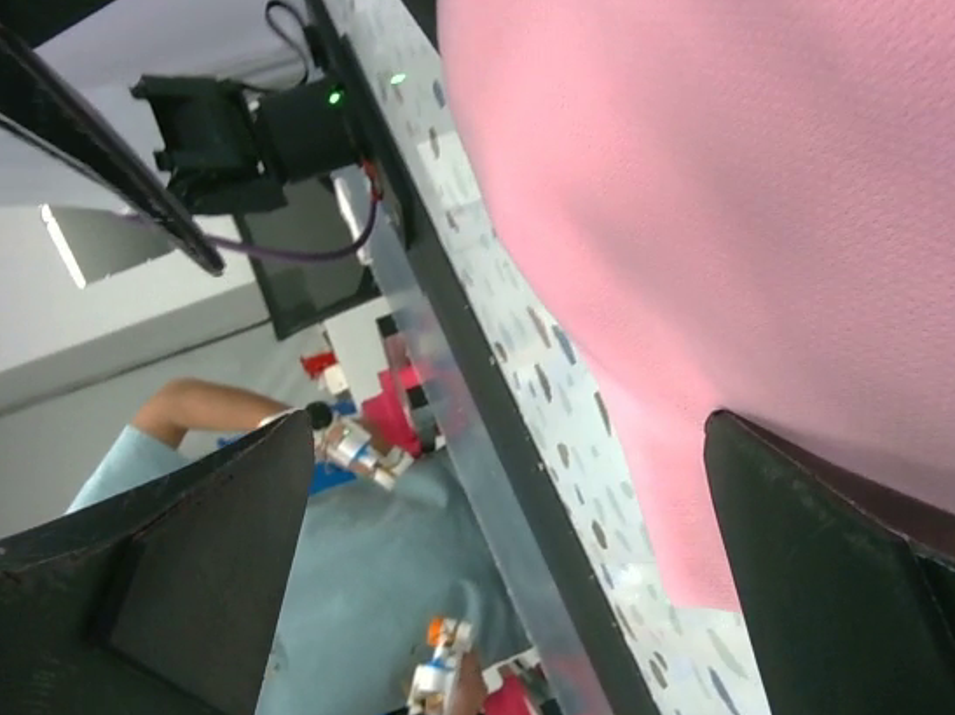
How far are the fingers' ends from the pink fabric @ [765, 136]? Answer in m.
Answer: 0.078m
